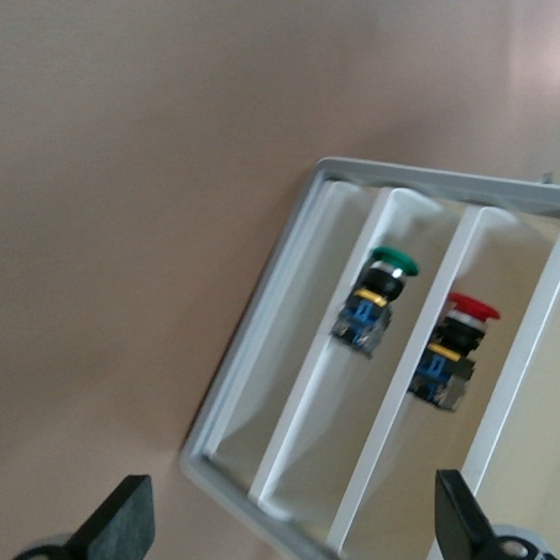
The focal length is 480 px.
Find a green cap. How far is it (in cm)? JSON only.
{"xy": [392, 256], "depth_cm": 34.7}
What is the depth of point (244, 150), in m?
0.35
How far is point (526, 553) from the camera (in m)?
0.10
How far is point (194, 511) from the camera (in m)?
0.43
